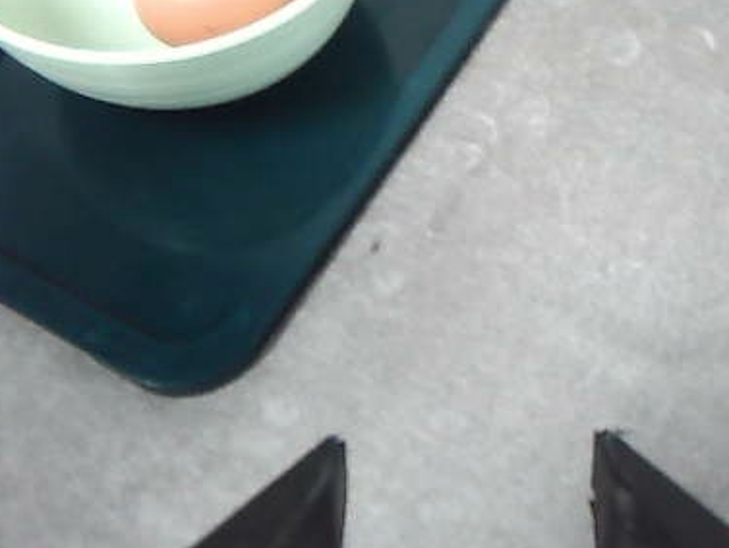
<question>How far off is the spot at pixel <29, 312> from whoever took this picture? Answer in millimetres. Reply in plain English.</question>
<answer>The spot at pixel <29, 312> sits 272mm from the camera.</answer>
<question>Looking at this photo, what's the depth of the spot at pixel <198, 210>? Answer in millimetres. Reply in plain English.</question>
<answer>The spot at pixel <198, 210> is at a depth of 286mm.</answer>
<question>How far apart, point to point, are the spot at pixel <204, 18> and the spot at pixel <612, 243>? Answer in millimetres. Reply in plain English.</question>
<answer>Straight-line distance, the spot at pixel <204, 18> to the spot at pixel <612, 243>: 146mm.</answer>
